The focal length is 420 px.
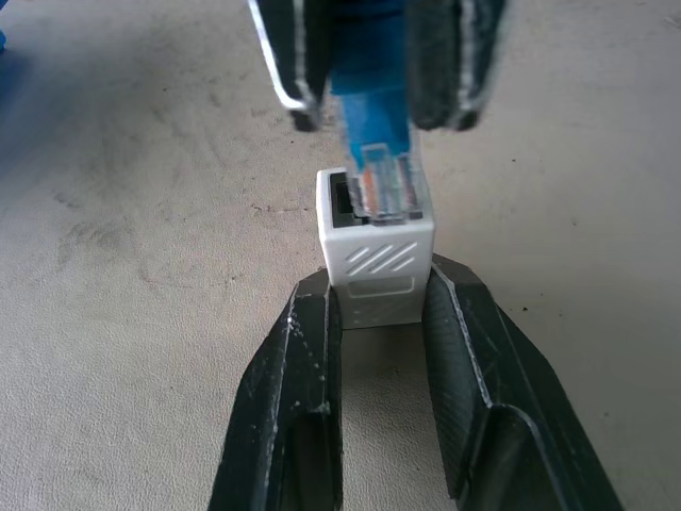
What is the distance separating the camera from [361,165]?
6.7 cm

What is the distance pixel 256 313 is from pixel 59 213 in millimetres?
70

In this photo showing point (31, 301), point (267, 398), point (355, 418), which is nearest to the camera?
point (267, 398)

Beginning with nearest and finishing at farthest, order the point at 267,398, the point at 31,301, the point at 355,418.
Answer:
1. the point at 267,398
2. the point at 355,418
3. the point at 31,301

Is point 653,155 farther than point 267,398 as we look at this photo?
Yes

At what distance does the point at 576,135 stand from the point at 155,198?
12.7 cm

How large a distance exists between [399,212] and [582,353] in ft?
0.189

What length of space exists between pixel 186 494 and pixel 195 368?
1.01 inches

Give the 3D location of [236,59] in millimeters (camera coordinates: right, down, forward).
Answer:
(-39, -74, 155)

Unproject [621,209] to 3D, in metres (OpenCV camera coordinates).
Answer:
(0.076, -0.013, 0.113)

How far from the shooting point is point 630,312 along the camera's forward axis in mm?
98

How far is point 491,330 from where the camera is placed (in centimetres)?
6.6

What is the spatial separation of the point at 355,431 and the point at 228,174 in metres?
0.082

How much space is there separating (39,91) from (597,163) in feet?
0.622

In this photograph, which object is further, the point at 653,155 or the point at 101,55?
the point at 101,55

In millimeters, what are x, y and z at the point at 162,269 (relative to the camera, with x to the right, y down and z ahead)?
(-47, 3, 110)

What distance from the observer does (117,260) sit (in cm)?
11.3

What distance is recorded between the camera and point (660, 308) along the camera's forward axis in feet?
0.322

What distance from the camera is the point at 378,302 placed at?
90 mm

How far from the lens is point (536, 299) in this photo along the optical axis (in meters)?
0.100

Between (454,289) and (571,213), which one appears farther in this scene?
(571,213)

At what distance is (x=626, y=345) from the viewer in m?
0.094

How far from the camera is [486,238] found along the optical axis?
110mm
